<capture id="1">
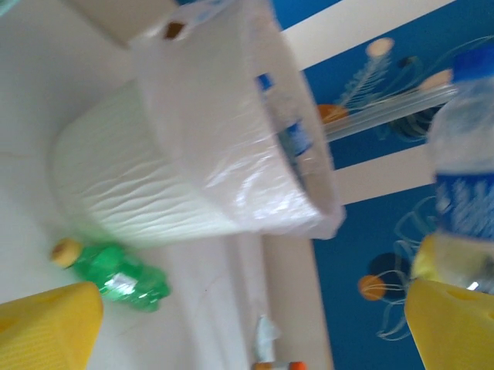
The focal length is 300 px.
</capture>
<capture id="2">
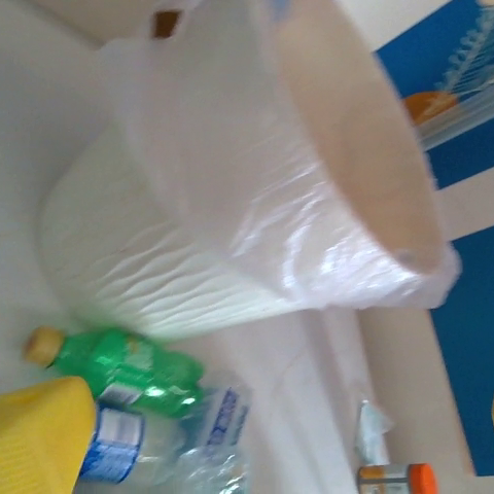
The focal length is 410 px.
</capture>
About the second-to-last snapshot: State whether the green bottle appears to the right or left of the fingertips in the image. left
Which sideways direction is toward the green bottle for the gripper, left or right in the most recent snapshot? left
